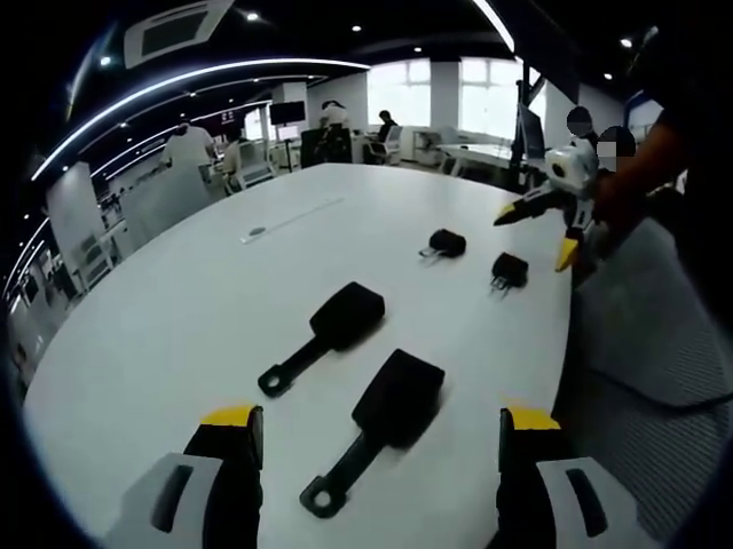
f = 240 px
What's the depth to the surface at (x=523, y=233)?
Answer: 0.429m
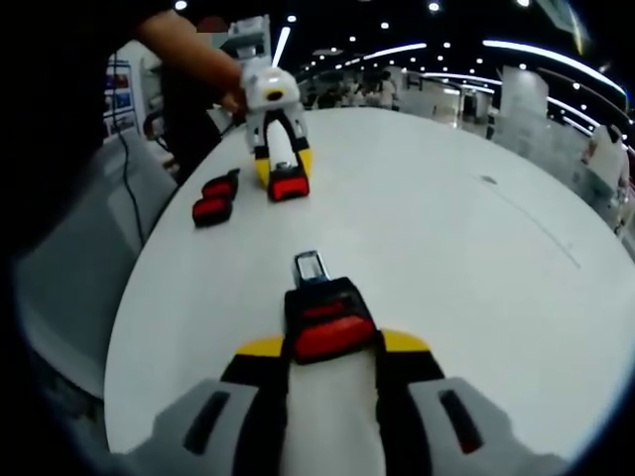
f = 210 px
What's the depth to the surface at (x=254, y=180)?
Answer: 0.342m
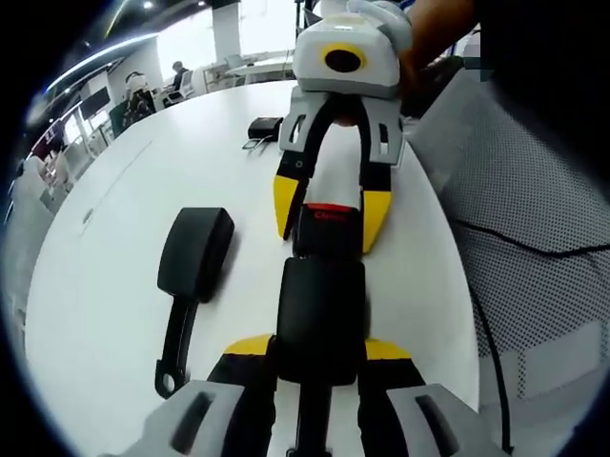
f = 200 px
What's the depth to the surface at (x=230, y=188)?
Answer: 0.198m
